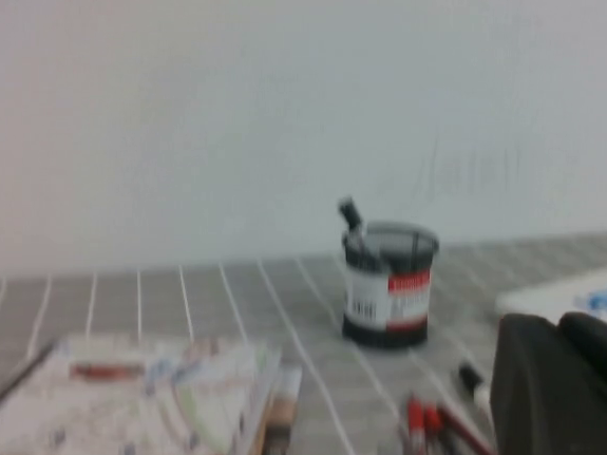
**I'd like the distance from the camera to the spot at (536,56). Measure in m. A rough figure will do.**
About 0.80 m

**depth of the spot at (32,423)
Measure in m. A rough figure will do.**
About 0.44 m

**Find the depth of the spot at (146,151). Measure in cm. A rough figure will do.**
About 74 cm

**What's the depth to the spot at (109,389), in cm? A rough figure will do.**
About 48 cm

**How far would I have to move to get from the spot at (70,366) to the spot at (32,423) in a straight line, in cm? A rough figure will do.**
About 8 cm

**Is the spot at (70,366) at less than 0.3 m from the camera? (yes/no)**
No

